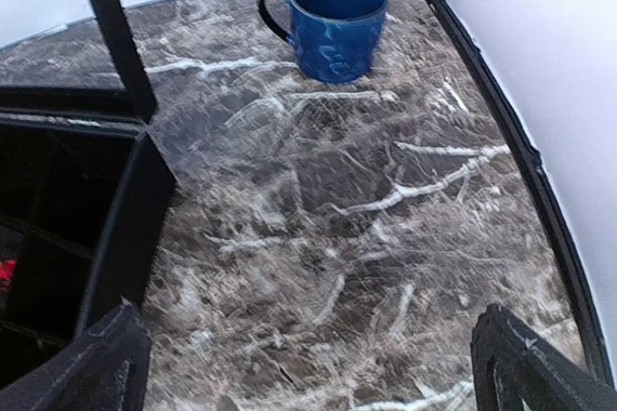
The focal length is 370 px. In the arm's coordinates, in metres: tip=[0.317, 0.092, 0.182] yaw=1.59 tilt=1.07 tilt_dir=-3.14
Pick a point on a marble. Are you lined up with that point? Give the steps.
Marble: at (348, 223)
Spot straight below the gripper: (305, 384)
Gap right in the image ≈ 0.033 m
Gap up in the image ≈ 0.123 m
Image right, in the arm's axes = (cos(yaw), sin(yaw)) = (cos(1.59), sin(1.59)) = (-0.019, 1.000)
Image up, in the arm's axes = (-sin(yaw), cos(yaw)) = (-1.000, -0.019)
Move = gap right × image right + gap up × image up = 0.033 × (-0.019, 1.000) + 0.123 × (-1.000, -0.019) = (-0.124, 0.031) m
Target = tip + move = (0.317, 0.092) + (-0.124, 0.031) = (0.193, 0.123) m
Distance to move = √((-0.124)² + 0.031²) = 0.128 m
Lined up (within 0.02 m)? 0.128 ≥ 0.02, so no
